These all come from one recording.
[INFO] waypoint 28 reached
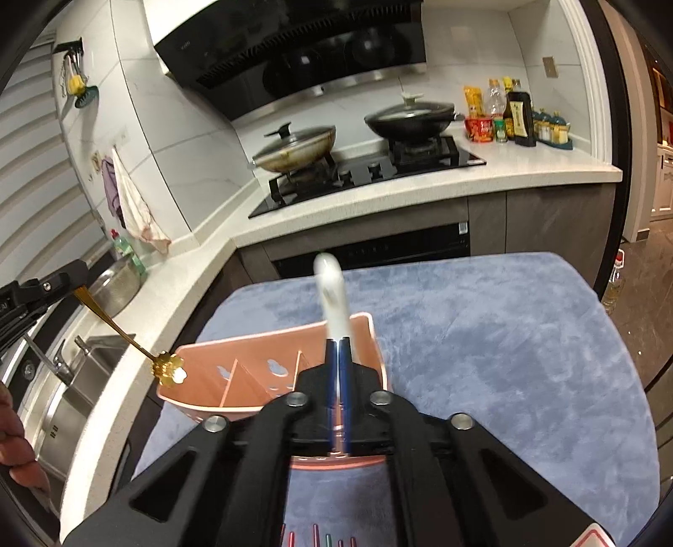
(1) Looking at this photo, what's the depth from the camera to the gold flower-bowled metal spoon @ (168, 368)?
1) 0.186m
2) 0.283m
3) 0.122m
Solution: 1)
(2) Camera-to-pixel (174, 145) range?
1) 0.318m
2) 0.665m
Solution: 2)
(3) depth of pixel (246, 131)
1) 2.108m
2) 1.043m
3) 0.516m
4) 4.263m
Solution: 2)
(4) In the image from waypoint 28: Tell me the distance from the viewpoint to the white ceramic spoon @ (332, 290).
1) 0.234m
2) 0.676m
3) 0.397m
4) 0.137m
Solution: 4)
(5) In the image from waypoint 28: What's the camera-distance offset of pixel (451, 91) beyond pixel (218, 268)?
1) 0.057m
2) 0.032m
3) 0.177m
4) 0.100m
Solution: 3)
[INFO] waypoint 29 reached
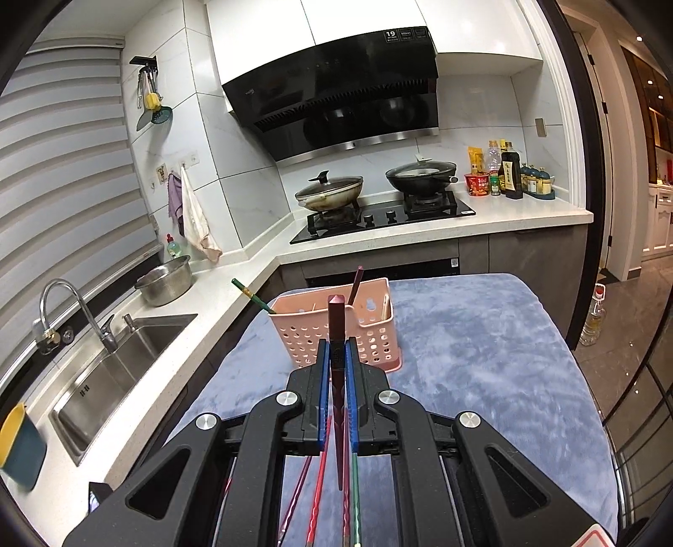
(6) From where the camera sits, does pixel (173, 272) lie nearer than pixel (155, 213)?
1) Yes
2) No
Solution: 1)
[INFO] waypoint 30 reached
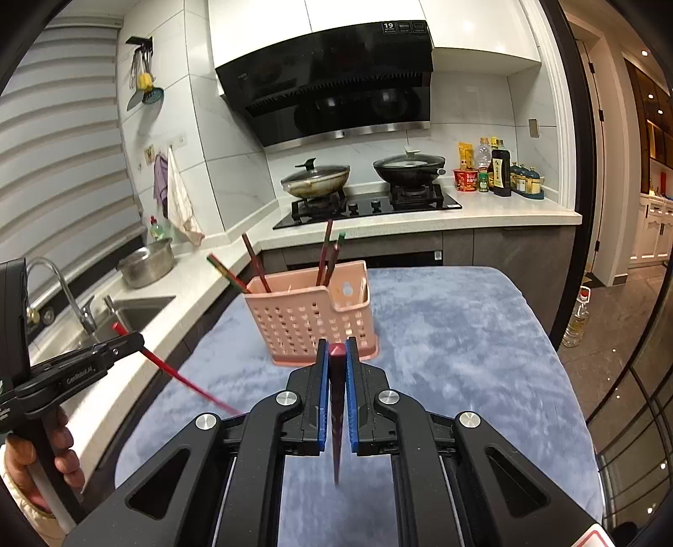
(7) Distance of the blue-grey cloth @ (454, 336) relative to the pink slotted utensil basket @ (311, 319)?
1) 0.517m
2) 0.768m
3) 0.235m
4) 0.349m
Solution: 3)
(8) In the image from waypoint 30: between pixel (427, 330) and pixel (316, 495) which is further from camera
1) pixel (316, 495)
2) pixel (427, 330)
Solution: 2)
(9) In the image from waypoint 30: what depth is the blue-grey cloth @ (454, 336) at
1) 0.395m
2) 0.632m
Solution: 1)
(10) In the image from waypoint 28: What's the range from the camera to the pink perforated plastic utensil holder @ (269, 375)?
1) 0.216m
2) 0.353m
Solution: 1)
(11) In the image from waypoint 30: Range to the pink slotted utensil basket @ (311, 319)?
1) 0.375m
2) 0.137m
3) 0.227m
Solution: 1)
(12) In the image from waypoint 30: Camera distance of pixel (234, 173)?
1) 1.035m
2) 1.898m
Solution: 1)
